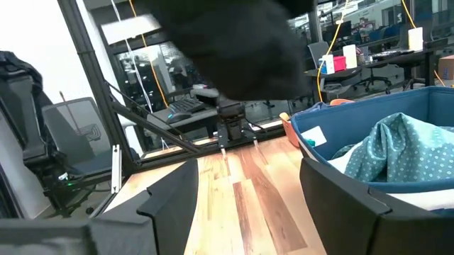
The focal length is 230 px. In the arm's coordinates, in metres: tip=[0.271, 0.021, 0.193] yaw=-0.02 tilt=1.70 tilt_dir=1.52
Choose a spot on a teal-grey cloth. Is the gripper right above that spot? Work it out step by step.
Teal-grey cloth: pixel (397, 149)
Going straight down, the gripper lands: below the picture
Error right in the picture ≈ 0.184 m
Error up in the picture ≈ 0.179 m
Picture right, in the arm's axes = (cos(yaw), sin(yaw)) = (cos(-0.02), sin(-0.02)) = (1.000, -0.020)
Picture up, in the arm's axes = (-sin(yaw), cos(yaw)) = (0.020, 1.000)
Move = error right × picture right + error up × picture up = 0.184 × (1.000, -0.020) + 0.179 × (0.020, 1.000) = (0.188, 0.175) m
Goal = tip + move = (0.271, 0.021) + (0.188, 0.175) = (0.459, 0.196) m
Length of the move = √(0.188² + 0.175²) = 0.257 m
Lined up (within 0.02 m)? 0.257 ≥ 0.02, so no
